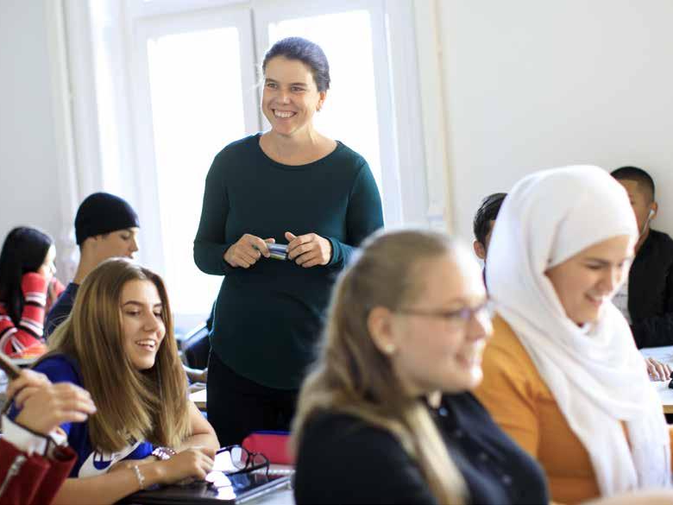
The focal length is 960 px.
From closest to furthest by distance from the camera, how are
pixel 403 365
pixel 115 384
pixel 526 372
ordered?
pixel 403 365 < pixel 526 372 < pixel 115 384

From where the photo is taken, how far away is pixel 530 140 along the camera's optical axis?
15.1ft

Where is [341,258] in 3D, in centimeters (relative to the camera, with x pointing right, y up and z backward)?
(1, -2, -280)

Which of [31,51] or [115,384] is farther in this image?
[31,51]

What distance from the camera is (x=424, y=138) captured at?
4817mm

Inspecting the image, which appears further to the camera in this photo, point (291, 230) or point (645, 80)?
point (645, 80)

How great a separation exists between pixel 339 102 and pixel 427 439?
12.6 feet

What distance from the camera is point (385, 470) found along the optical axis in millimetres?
1410

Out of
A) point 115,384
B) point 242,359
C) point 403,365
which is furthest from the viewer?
point 242,359

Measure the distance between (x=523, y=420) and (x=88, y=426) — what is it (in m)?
1.03

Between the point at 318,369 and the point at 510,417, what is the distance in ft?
1.54

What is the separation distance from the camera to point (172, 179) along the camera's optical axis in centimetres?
565

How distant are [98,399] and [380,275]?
1.07 metres

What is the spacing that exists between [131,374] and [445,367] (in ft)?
3.70

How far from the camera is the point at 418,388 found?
1550mm

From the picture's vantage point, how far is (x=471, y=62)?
4678 millimetres

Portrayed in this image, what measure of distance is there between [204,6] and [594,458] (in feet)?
13.5

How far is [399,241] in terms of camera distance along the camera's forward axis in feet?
5.07

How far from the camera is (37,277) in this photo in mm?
5038

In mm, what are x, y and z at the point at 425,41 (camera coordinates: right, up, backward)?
(437, 1035, -4699)

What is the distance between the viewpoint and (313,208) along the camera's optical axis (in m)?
2.86

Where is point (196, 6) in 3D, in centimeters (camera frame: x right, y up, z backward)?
(-79, 138, -539)

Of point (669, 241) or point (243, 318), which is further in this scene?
point (669, 241)
